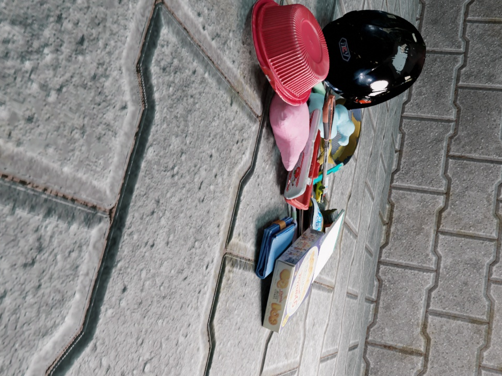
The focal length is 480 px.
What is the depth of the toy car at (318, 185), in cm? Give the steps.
Edges: (320, 173), (320, 202)
True size: about 7.7 cm
Size in the image = 202 - 173 = 29 px
Distance from the camera = focal length * true size / size in the image = 480 * 7.7 / 29 = 127.4 cm
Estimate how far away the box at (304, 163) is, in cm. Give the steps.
Edges: (314, 109), (296, 208)
True size: about 22.2 cm
Size in the image = sqrt((314 - 296)^2 + (208 - 109)^2) = 101 px
Distance from the camera = focal length * true size / size in the image = 480 * 22.2 / 101 = 105.5 cm
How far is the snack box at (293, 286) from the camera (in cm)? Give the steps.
Edges: (304, 231), (278, 331)
True size: about 23.3 cm
Size in the image = sqrt((304 - 278)^2 + (331 - 231)^2) = 103 px
Distance from the camera = focal length * true size / size in the image = 480 * 23.3 / 103 = 108.6 cm
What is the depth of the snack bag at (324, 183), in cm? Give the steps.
Edges: (324, 164), (323, 202)
True size: about 10.8 cm
Size in the image = sqrt((324 - 323)^2 + (202 - 164)^2) = 38 px
Distance from the camera = focal length * true size / size in the image = 480 * 10.8 / 38 = 136.4 cm
